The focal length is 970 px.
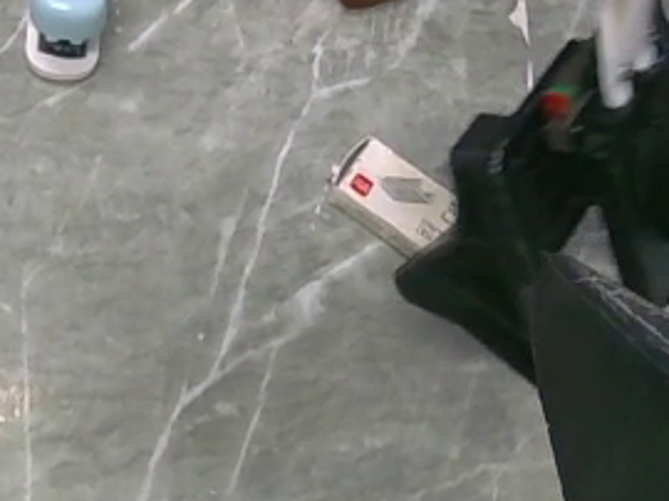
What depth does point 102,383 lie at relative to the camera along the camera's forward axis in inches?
14.41

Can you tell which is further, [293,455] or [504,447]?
[504,447]

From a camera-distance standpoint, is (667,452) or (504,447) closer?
(667,452)

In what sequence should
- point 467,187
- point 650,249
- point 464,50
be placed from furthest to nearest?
point 464,50 → point 650,249 → point 467,187

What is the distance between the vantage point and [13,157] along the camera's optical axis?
37.9cm

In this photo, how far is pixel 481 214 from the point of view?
0.285 m

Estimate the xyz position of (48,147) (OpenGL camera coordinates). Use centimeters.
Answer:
(-11.6, 4.1, -38.5)

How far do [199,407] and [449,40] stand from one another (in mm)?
212

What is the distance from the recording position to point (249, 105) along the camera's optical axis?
1.375 ft

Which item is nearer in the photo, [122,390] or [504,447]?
[122,390]

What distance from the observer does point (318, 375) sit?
39.4 centimetres

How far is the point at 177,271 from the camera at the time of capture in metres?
0.388

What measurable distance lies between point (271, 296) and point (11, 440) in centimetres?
11.3

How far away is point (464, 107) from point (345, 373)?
0.141 metres

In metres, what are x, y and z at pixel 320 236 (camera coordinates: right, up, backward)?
(-0.006, 0.006, -0.412)

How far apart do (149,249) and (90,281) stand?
2.7 centimetres

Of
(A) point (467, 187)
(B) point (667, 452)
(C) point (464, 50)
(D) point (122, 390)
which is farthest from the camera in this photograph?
(C) point (464, 50)

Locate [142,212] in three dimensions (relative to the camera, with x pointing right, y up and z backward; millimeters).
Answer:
(-78, 16, -390)

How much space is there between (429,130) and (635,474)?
34.8 cm

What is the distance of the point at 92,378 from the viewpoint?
36.5 cm

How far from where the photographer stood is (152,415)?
36.9 cm

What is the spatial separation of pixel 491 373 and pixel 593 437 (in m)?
0.303

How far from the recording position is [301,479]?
381 mm
